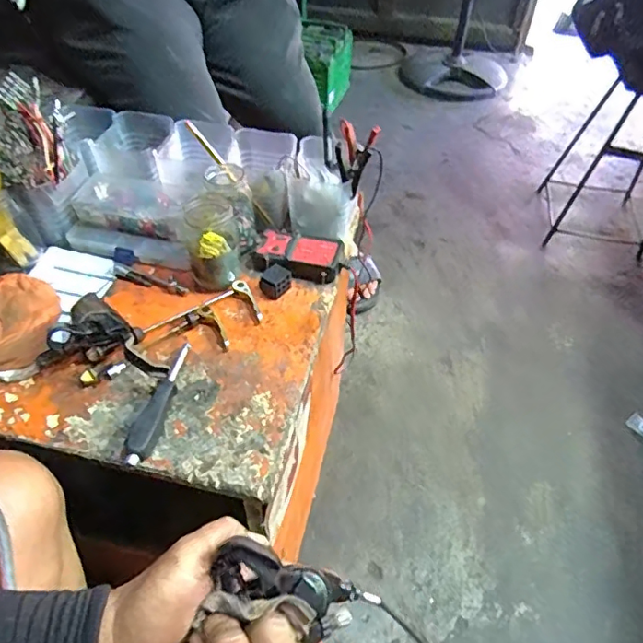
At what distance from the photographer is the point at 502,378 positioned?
1.16 metres

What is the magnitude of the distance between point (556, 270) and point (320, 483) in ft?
2.79

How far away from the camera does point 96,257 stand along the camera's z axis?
690 mm

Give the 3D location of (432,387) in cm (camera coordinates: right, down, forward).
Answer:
(23.7, 14.1, 114.2)

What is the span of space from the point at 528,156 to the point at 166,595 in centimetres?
181.0

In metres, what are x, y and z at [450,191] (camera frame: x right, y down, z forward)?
(0.402, -0.404, 1.659)

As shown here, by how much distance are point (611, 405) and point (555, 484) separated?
0.26 metres

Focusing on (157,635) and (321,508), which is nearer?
(157,635)

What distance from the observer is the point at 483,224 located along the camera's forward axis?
59.98 inches

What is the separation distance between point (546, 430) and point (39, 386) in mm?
921

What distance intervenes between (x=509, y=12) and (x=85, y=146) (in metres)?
2.10

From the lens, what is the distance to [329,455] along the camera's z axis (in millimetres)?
1038

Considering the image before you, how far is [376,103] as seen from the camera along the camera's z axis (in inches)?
77.78

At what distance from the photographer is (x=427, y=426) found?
1.09 m

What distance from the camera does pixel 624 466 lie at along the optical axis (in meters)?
1.03

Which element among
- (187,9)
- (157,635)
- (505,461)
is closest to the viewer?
(157,635)

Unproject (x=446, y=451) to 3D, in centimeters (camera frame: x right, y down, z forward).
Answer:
(24.5, 25.5, 104.8)

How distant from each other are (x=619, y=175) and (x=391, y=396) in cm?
116.5

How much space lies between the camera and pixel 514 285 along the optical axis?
1342 millimetres

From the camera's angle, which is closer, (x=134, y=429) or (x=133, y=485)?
(x=134, y=429)

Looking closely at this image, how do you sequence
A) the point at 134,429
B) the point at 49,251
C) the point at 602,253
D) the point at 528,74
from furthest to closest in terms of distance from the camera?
the point at 528,74 > the point at 602,253 > the point at 49,251 > the point at 134,429

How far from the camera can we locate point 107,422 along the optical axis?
1.755ft
